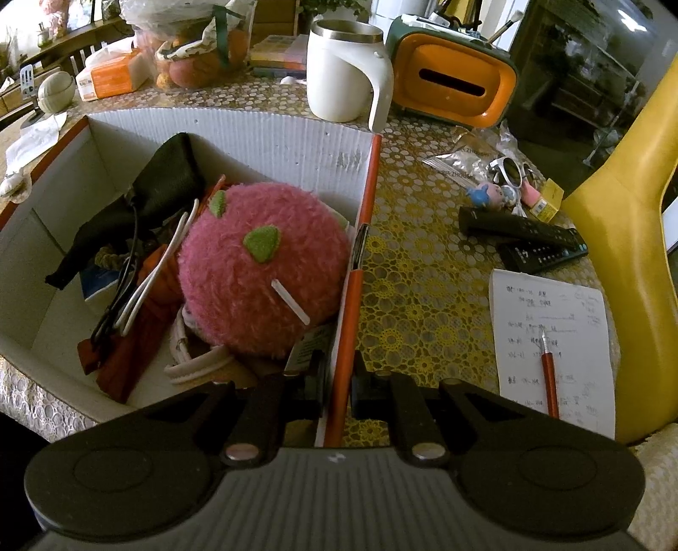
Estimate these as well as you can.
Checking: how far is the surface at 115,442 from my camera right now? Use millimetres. 48 millimetres.
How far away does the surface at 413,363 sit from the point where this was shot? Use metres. 0.24 metres.
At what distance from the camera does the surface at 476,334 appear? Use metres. 0.26 metres.
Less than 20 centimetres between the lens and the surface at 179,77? Nope.
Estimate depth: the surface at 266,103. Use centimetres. 41 centimetres.
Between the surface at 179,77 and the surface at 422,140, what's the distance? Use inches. 16 inches.
